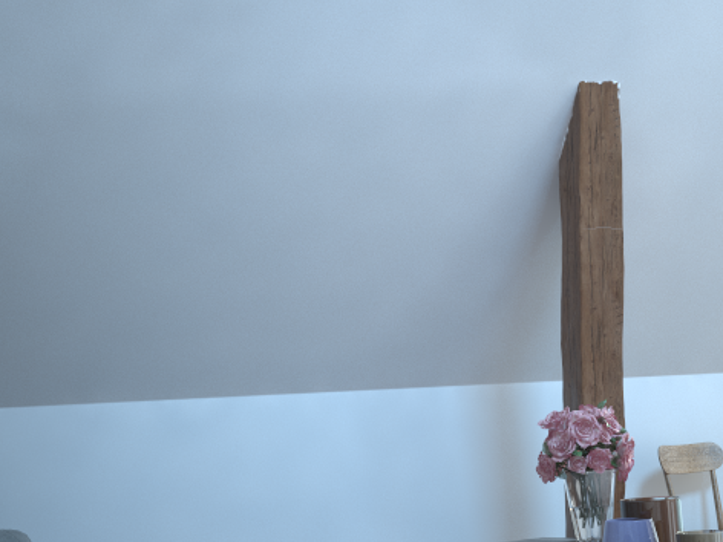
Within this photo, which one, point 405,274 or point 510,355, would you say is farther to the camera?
point 510,355

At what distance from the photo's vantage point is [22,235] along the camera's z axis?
13.6 ft

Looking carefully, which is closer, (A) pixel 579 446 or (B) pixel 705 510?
(A) pixel 579 446

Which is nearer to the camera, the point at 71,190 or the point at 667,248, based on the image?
the point at 71,190

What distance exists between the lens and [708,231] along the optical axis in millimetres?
4771

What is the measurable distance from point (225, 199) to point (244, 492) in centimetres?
104

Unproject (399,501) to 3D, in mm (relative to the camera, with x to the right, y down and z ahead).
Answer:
(134, 794, 4777)

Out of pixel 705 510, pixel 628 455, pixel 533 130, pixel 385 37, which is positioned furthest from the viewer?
pixel 705 510

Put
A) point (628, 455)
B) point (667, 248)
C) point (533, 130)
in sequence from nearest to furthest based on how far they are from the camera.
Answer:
1. point (628, 455)
2. point (533, 130)
3. point (667, 248)

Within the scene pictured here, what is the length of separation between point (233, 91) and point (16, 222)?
0.76 meters

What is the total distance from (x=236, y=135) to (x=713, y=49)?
1.57 m

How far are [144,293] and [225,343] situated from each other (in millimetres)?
344

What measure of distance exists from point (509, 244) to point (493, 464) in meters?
0.83

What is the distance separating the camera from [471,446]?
16.0 feet

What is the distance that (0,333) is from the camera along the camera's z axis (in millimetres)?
4320

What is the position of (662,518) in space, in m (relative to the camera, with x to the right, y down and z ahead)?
(0.61, 0.50, 2.75)

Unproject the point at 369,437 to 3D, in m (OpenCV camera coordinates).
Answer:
(0.03, 0.57, 4.78)

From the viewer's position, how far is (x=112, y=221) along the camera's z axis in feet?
13.7

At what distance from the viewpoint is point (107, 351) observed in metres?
4.45

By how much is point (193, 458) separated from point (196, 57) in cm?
141

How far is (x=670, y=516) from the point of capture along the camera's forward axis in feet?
9.05

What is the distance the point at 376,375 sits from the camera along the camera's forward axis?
4.77m

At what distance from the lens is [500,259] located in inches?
182
